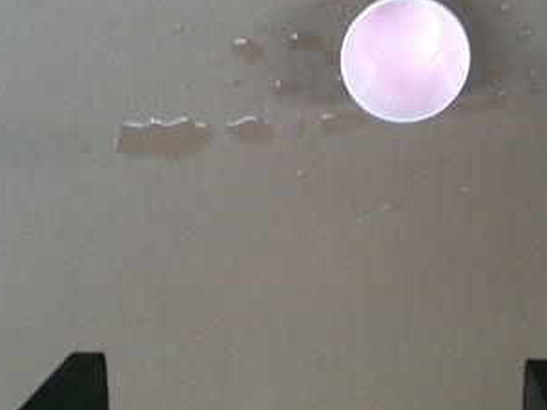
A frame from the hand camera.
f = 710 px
Question: Would a ruler show the pink cup as wider than 110 mm?
Answer: nope

Question: Give me the depth of the pink cup. Use millimeters.
Answer: 434

